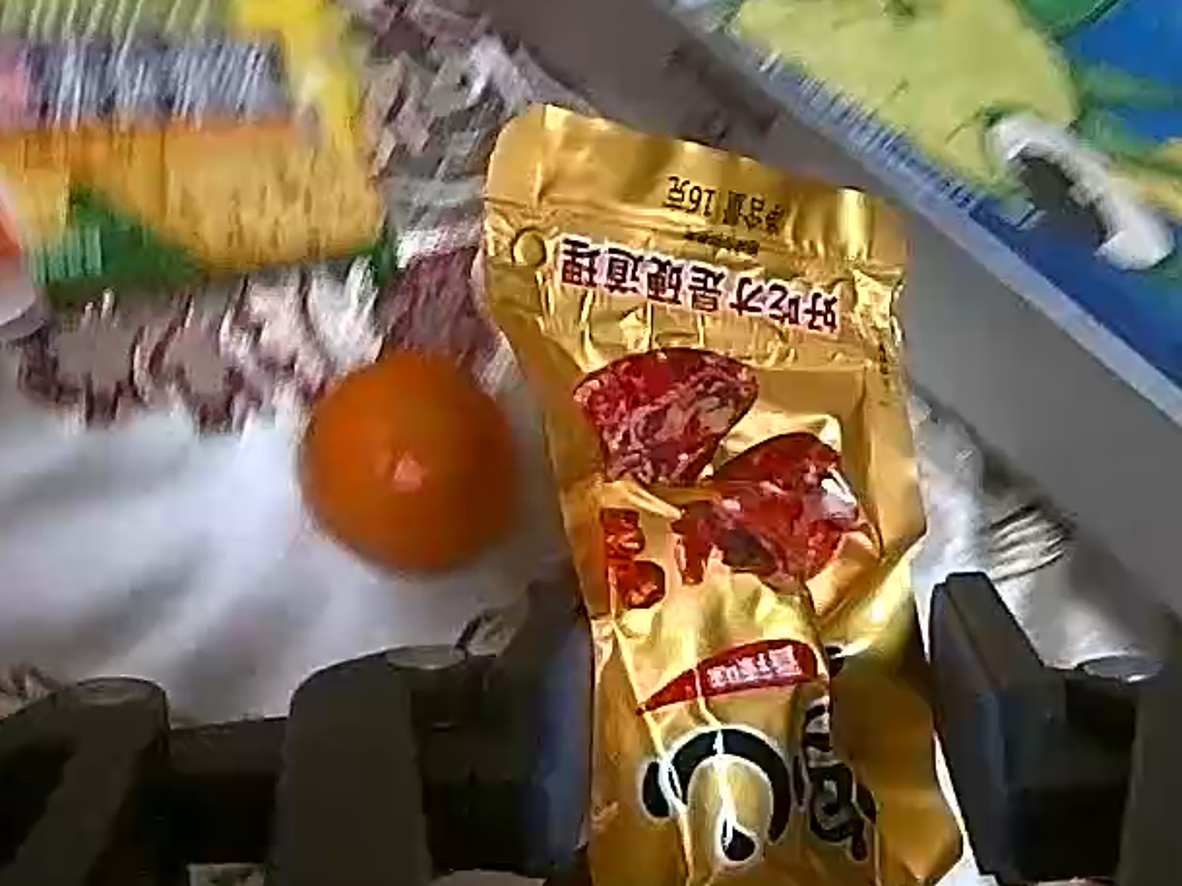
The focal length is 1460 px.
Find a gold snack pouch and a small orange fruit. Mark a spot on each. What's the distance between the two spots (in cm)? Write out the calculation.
Gold snack pouch: at (733, 510), depth ≈ 14.5 cm
Small orange fruit: at (407, 458), depth ≈ 21.4 cm
Gap in the image plane ≈ 5.2 cm
Depth gap = 21.4 - 14.5 = 6.9 cm
Distance = √(gap in the image plane² + depth gap²) = √(5.2² + 6.9²) = 8.6 cm
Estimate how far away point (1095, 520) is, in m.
0.266
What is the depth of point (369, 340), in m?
0.237
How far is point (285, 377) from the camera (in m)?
0.229
